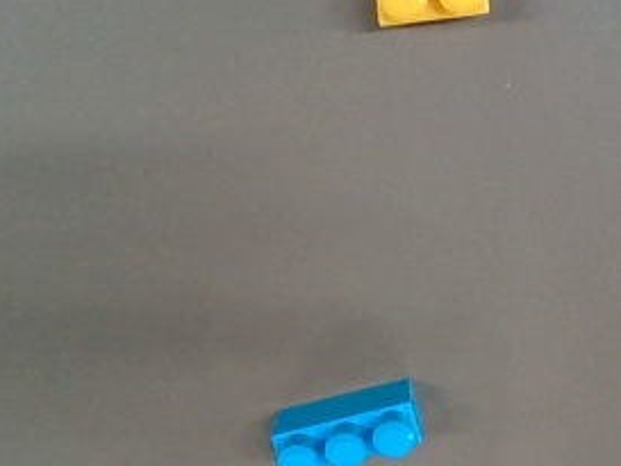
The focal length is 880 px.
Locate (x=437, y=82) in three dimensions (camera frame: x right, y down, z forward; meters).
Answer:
(0.079, -0.092, 0.542)

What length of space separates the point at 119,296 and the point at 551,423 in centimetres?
30.9

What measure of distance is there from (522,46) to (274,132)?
0.16 metres

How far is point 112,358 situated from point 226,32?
0.759 feet

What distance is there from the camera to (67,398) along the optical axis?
62.5 cm

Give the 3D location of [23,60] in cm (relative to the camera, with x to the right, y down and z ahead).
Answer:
(-17.0, -10.3, 56.0)

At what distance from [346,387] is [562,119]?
231 mm

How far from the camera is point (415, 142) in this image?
1.816 feet

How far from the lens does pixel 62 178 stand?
580 millimetres

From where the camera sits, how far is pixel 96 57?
55.6cm

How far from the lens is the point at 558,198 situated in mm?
556

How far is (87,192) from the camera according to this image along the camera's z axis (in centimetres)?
58.1

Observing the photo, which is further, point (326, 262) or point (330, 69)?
point (326, 262)

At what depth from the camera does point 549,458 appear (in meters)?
0.61

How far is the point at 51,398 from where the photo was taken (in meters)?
0.63

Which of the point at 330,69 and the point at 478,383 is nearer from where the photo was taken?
the point at 330,69

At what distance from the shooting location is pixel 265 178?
56.9 centimetres

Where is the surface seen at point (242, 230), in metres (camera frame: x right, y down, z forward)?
(-0.042, -0.001, 0.579)

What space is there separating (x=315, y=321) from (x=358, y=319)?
0.095 feet

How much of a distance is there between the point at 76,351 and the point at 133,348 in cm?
3.8
